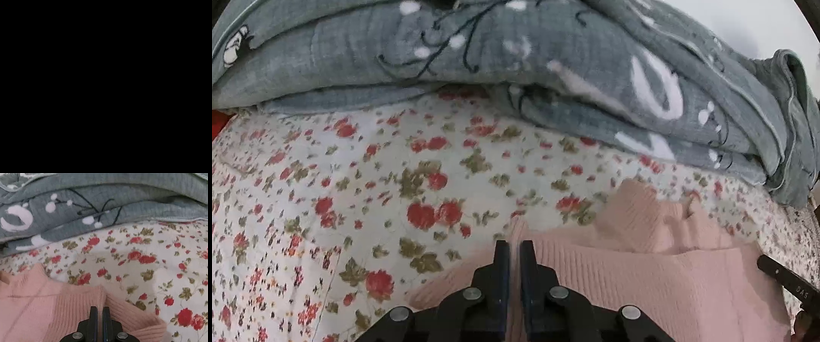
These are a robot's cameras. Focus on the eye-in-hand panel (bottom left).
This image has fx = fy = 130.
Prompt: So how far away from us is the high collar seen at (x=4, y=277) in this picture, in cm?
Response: 20.5 centimeters

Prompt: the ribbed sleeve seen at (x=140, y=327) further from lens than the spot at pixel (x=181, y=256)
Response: nope

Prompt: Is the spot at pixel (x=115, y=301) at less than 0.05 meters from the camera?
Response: nope

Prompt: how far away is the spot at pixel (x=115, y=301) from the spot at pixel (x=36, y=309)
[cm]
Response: 10.3 centimeters

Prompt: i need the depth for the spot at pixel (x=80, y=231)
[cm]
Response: 24.0 centimeters

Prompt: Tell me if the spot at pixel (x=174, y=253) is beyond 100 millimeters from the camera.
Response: yep

